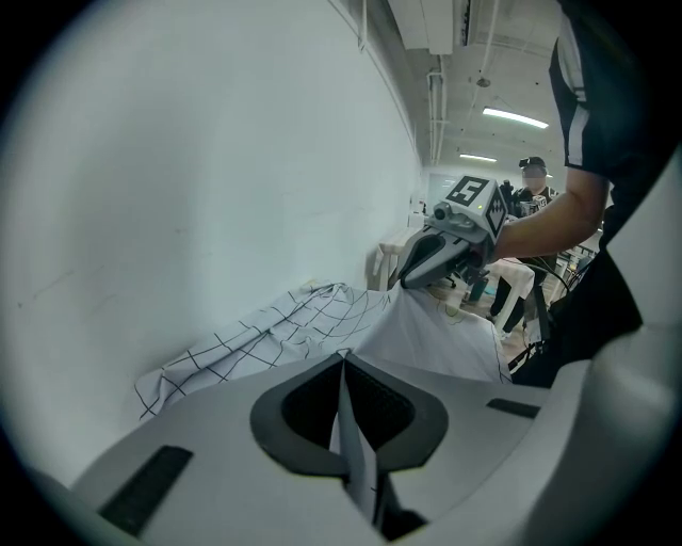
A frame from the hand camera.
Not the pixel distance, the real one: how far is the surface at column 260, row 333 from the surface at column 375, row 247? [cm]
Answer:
109.6 cm
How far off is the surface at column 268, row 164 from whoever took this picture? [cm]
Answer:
35.0 cm
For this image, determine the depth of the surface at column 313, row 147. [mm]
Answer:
469 mm
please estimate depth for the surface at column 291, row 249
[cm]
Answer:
49.0 cm
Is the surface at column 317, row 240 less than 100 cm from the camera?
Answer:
yes
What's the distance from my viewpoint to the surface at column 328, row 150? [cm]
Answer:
53.8 cm
